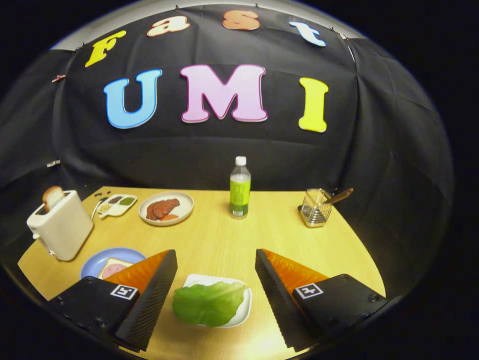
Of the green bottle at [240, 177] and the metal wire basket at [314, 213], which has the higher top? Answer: the green bottle
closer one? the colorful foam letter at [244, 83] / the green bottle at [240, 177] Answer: the green bottle
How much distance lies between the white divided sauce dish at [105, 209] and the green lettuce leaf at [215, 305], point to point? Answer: approx. 58.2 centimeters
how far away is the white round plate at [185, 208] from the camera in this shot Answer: approx. 58.6 centimeters
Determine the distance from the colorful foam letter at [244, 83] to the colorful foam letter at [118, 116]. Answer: approx. 60.8 centimeters
